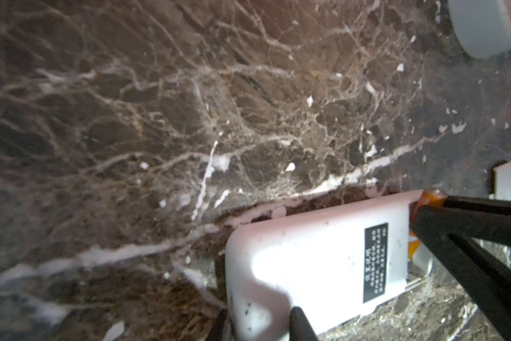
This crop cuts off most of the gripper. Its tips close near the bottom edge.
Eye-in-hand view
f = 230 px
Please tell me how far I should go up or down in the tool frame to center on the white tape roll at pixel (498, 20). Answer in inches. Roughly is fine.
4 inches up
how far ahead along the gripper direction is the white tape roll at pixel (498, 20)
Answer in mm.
approximately 106 millimetres
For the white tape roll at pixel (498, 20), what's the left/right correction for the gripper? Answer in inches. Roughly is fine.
6 inches right
